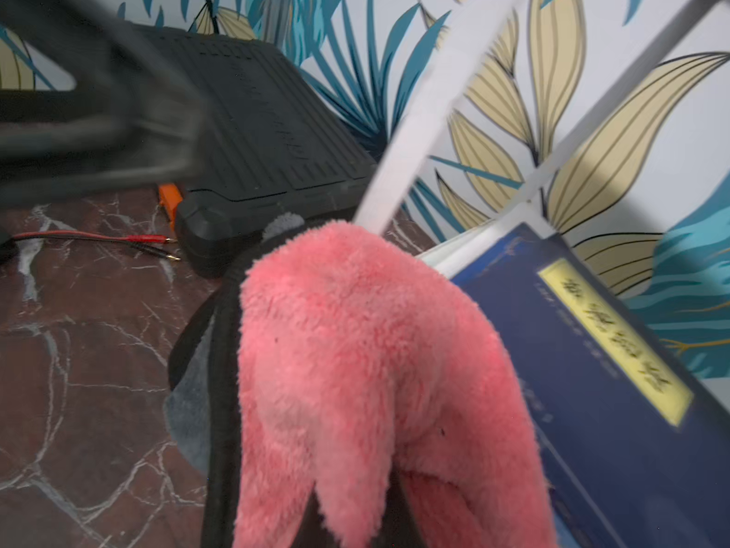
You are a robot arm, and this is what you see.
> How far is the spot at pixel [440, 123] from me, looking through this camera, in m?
Around 0.082 m
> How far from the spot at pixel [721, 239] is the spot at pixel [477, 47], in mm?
Around 445 mm
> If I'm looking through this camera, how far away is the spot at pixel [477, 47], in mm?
Around 71 mm
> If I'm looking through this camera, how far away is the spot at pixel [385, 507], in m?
Around 0.065 m
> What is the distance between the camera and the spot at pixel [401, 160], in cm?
Around 9.2 cm
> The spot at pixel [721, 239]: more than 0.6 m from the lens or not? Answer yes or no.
No
